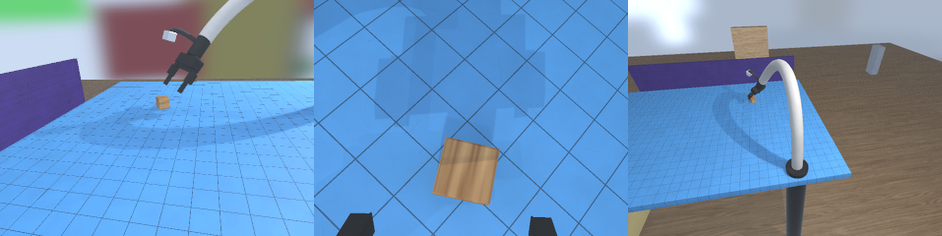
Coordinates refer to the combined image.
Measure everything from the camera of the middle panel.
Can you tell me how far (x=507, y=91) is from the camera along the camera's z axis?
20.9 centimetres

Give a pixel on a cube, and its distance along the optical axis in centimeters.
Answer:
(466, 171), 15.4 centimeters

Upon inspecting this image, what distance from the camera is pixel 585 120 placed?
208mm

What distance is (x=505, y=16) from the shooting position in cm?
22.9

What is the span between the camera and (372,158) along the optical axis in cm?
18.4

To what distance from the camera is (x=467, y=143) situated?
6.26 inches

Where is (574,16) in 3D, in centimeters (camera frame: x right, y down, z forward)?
(9.3, -9.0, 23.7)

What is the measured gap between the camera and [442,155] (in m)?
0.156

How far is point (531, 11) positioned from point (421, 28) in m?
0.096

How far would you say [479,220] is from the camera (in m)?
0.178

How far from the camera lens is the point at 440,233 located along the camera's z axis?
0.174 m

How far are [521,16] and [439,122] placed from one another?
117 millimetres

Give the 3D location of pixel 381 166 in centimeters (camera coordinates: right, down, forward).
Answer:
(-6.1, 3.3, 18.3)
